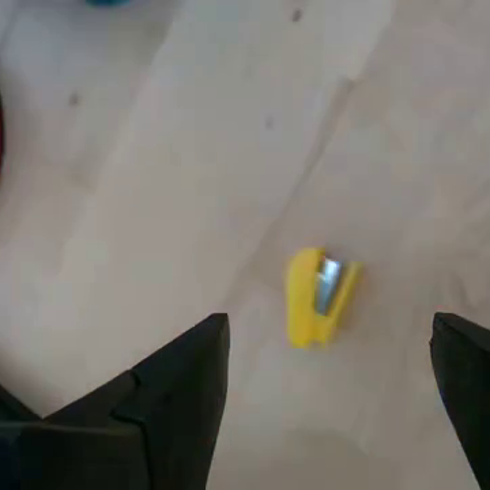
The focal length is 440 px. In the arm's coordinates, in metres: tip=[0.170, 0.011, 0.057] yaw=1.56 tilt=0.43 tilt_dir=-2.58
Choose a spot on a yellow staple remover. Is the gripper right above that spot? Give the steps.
Yellow staple remover: pixel (320, 296)
Where the gripper would land: (350, 301)
Offset right in the image ≈ -0.011 m
Offset up in the image ≈ 0.003 m
Image right, in the arm's axes = (cos(yaw), sin(yaw)) = (cos(1.56), sin(1.56)) = (0.011, 1.000)
Image up, in the arm's axes = (-sin(yaw), cos(yaw)) = (-1.000, 0.011)
Move = offset right × image right + offset up × image up = -0.011 × (0.011, 1.000) + 0.003 × (-1.000, 0.011) = (-0.003, -0.011) m
Goal = tip + move = (0.170, 0.011) + (-0.003, -0.011) = (0.167, 0.000) m
Distance to move = √((-0.003)² + (-0.011)²) = 0.011 m
Lined up (within 0.02 m)? 0.011 < 0.02, so yes
